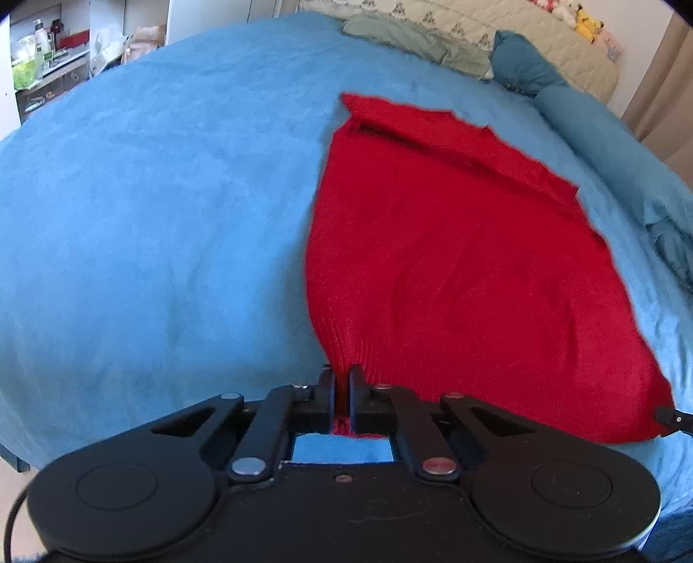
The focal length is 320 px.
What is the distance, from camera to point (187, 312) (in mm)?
175

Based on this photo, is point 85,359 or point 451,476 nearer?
point 451,476

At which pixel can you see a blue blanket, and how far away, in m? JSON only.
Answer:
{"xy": [151, 217], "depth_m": 0.207}

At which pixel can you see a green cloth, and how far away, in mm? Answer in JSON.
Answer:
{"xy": [411, 40], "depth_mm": 945}

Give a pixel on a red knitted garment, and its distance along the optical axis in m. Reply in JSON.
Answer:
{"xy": [455, 260], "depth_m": 0.234}

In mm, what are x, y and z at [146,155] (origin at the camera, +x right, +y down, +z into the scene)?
(-194, -143, 245)

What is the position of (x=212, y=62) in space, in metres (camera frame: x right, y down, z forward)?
(-0.240, -0.434, 0.426)

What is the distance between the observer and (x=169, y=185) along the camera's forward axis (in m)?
0.230

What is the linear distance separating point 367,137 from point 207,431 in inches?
13.91

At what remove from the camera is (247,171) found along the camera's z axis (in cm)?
26.2

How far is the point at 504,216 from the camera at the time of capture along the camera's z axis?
0.983 ft

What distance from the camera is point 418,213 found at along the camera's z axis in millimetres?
257

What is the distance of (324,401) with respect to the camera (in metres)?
0.101

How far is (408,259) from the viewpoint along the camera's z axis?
22.8 cm

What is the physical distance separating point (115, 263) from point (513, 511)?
23.9 centimetres

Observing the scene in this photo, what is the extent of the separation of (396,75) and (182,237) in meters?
0.680

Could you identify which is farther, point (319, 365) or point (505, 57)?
point (505, 57)

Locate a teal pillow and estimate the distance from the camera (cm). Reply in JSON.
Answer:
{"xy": [519, 64], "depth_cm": 104.6}

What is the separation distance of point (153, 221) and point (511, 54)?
1.697 meters

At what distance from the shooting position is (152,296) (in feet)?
0.570

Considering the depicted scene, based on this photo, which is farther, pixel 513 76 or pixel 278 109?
pixel 513 76
